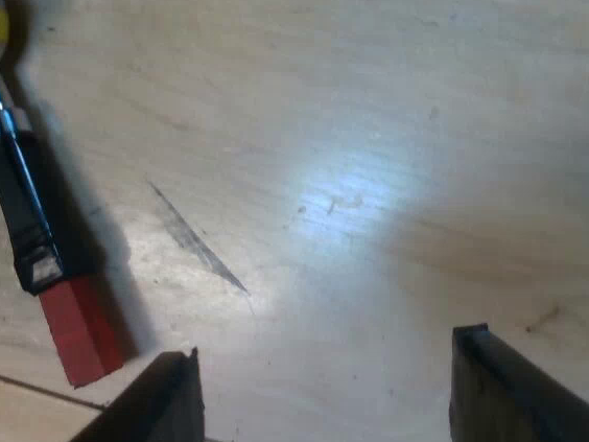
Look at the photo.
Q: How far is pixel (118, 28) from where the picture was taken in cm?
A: 29.6
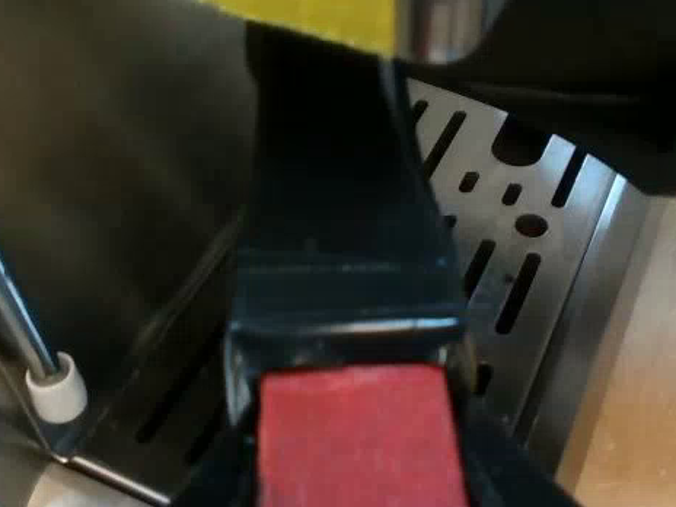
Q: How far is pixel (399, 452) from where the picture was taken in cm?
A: 8.6
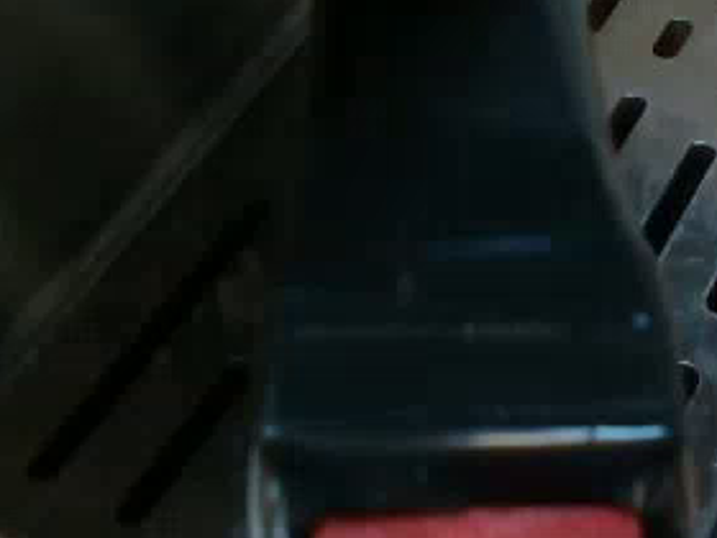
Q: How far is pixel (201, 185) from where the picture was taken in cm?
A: 27.3
